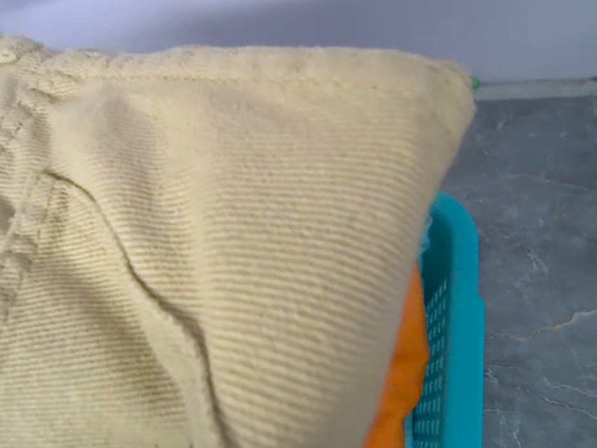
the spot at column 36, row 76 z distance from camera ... 5 inches
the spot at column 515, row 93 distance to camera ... 16 inches
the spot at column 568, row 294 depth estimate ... 13 inches
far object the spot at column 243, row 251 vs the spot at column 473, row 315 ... The spot at column 473, row 315
